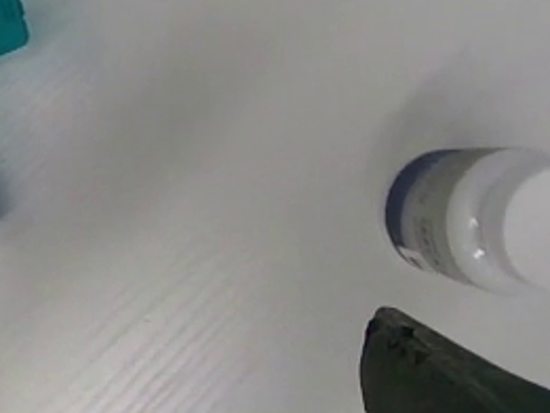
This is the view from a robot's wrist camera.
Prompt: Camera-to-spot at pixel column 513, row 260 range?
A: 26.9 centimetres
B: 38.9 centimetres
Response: A

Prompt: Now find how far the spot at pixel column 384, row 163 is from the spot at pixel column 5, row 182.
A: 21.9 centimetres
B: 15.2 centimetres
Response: B

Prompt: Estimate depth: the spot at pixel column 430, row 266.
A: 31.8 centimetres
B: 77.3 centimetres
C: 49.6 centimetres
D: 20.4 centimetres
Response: A

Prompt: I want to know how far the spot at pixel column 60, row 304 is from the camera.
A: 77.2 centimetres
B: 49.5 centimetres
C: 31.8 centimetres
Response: C

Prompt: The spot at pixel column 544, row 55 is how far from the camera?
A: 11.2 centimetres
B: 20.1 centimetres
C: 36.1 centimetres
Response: C

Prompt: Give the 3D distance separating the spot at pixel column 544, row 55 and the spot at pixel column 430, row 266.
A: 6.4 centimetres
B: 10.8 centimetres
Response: B

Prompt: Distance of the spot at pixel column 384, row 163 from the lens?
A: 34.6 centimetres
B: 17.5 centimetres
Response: A

